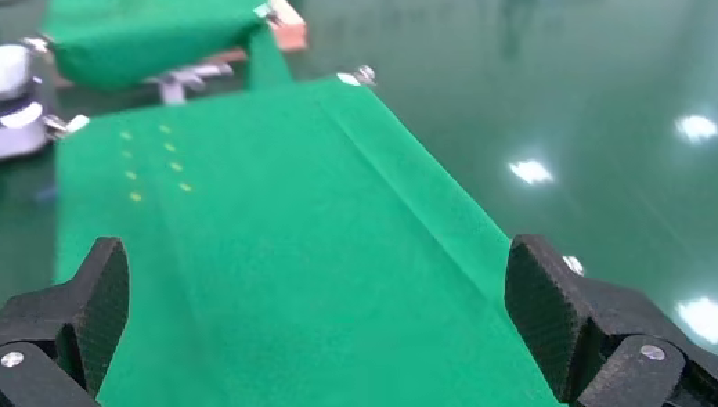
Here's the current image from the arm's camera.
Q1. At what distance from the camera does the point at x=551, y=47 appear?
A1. Roughly 2.46 m.

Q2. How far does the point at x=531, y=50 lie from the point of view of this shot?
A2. Roughly 2.46 m.

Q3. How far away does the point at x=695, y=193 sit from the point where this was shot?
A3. Roughly 1.76 m.

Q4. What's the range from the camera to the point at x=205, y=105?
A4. Roughly 1.05 m.

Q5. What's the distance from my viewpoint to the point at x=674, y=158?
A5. Roughly 1.88 m.

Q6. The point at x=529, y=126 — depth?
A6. Roughly 2.04 m.

